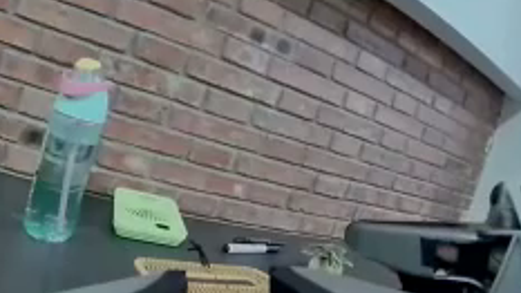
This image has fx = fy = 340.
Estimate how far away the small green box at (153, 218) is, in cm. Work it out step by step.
Actual span ≈ 12.8 cm
Edge pixels: (116, 212), (184, 223)
Span in pixels = √((184 - 116)² + (223 - 212)²) = 69 px
Distance = focal length · actual span / span in pixels = 340 · 12.8 / 69 = 63.1 cm
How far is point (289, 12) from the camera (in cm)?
78.7
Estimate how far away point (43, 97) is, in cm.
61.4
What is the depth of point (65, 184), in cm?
45.4
